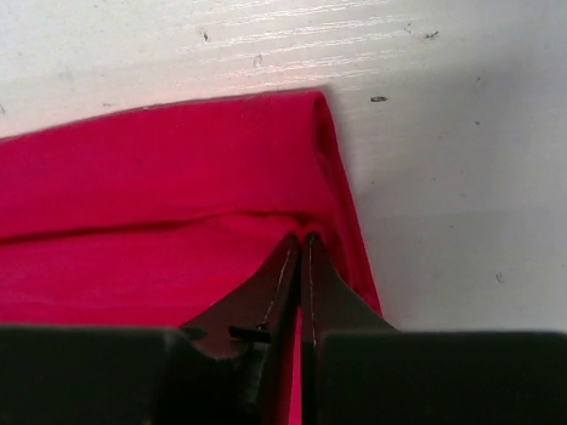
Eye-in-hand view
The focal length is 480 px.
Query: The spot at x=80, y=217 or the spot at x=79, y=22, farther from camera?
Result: the spot at x=80, y=217
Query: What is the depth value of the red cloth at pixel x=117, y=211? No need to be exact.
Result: 173 mm
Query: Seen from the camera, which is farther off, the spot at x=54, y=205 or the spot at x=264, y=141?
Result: the spot at x=54, y=205
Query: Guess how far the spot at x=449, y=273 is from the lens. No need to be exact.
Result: 157 mm
